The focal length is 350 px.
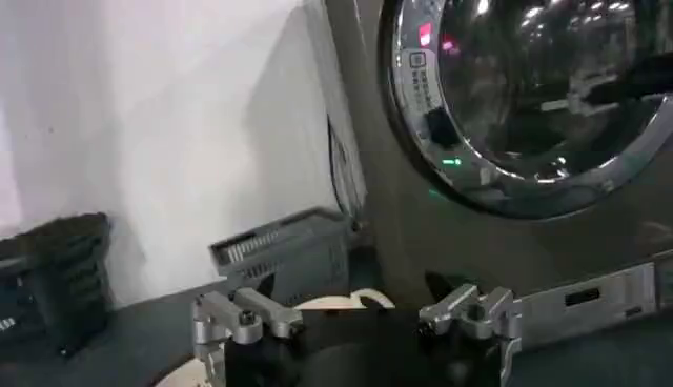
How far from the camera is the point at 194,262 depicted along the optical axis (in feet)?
4.50

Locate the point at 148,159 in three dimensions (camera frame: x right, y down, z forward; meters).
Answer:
(-0.706, -0.145, 1.293)

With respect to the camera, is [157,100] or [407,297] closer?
[407,297]

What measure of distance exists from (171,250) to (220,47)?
795mm

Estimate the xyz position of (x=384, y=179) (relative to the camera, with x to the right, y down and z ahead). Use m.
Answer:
(0.084, -0.033, 0.622)

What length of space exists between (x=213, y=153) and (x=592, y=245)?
1192 mm

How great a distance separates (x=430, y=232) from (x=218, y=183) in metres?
0.95

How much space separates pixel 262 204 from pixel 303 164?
0.23m

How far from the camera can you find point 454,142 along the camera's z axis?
55.8cm

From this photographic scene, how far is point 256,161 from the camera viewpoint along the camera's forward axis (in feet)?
4.40

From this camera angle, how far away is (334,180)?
136.7 centimetres

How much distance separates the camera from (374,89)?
0.59 metres

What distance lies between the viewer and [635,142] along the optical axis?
593 millimetres

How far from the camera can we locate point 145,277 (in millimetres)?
1362

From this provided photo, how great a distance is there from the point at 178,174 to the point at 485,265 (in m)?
1.12

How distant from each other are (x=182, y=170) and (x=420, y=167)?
1031mm

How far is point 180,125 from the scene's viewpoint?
50.77 inches

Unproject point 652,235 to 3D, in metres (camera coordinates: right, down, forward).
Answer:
(0.613, 0.072, 0.671)

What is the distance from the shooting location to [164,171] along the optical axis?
1306 millimetres

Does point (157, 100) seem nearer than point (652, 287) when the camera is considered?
No
